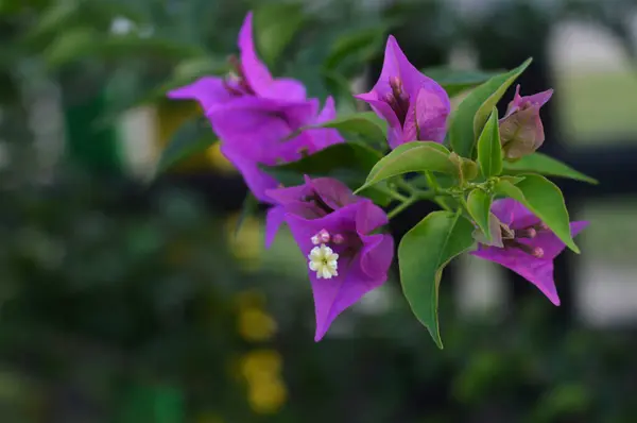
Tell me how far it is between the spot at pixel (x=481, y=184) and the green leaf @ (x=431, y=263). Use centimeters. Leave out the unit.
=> 2.5
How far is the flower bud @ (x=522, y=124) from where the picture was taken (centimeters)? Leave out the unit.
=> 34.1
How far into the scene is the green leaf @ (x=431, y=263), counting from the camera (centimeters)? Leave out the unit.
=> 33.9
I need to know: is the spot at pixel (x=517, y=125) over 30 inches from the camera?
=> no
